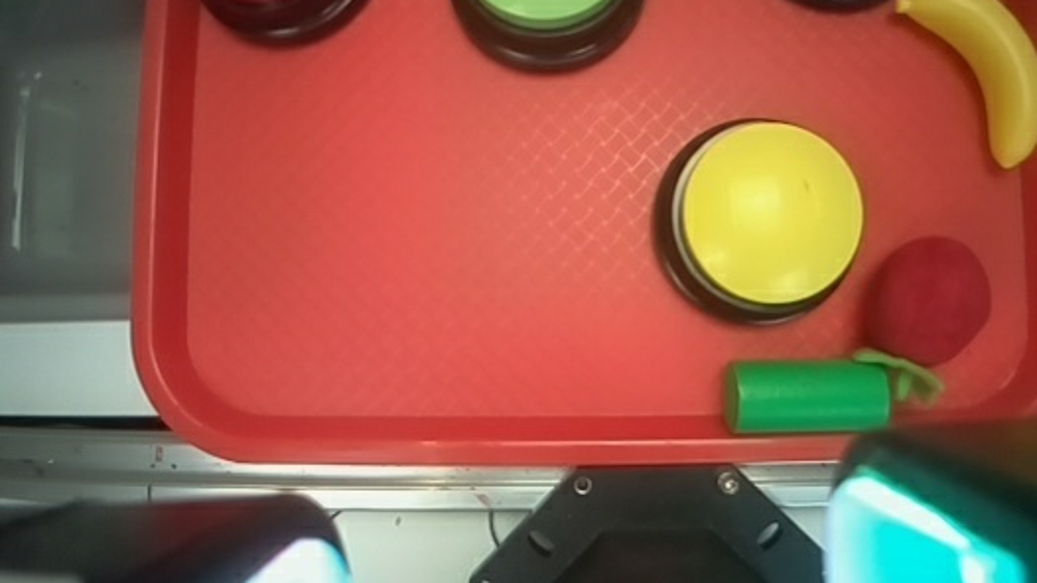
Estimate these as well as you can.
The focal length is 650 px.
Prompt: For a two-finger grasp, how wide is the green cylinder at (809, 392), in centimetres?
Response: It measures about 2.7 cm.

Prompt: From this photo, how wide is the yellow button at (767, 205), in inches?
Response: It's about 2.8 in across.

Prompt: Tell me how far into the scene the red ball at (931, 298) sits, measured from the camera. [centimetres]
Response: The depth is 25.4 cm.

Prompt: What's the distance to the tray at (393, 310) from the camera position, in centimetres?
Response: It's 27.8 cm away.

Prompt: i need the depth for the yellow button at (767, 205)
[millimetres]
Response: 244 mm.

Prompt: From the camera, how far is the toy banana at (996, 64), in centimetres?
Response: Roughly 27.3 cm.

